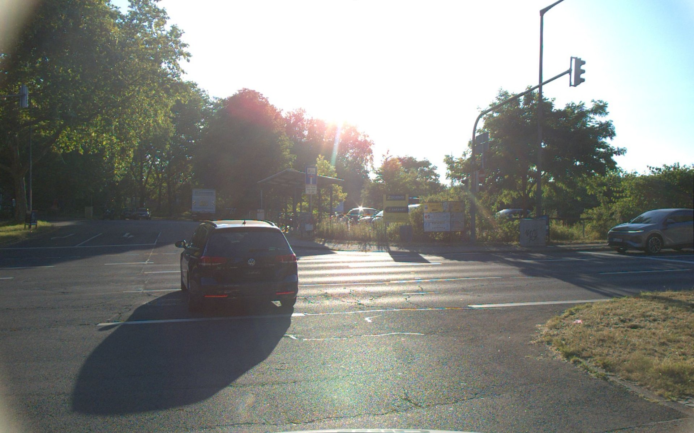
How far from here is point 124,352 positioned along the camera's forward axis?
22.7 feet

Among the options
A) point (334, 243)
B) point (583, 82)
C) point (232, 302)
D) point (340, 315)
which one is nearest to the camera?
point (232, 302)

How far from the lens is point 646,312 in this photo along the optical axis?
8.83 m

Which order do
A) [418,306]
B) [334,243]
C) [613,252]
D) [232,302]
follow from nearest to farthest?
[232,302] < [418,306] < [613,252] < [334,243]

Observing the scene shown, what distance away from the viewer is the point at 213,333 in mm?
8024

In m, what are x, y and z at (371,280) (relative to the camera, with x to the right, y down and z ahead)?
(0.47, 1.60, 14.56)

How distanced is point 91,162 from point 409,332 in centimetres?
5461

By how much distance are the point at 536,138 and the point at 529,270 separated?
11.5 metres

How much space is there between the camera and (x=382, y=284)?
13954mm

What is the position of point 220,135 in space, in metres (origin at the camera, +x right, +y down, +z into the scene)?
(-14.08, -7.83, 62.16)

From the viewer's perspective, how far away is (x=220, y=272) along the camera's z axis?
8623 mm

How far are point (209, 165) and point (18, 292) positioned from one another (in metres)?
57.6

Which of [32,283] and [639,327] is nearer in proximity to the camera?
[639,327]

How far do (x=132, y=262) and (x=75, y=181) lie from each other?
4019 cm

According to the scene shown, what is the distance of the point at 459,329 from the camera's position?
825cm

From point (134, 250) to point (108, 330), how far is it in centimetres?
1877

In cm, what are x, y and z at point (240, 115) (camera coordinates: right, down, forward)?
(-1200, -996, 6263)

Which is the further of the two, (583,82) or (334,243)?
(334,243)

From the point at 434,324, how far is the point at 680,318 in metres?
3.47

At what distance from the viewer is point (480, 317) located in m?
9.32

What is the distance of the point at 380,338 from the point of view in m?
7.58

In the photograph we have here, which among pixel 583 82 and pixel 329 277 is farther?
pixel 583 82

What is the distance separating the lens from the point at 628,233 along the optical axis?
2240 cm
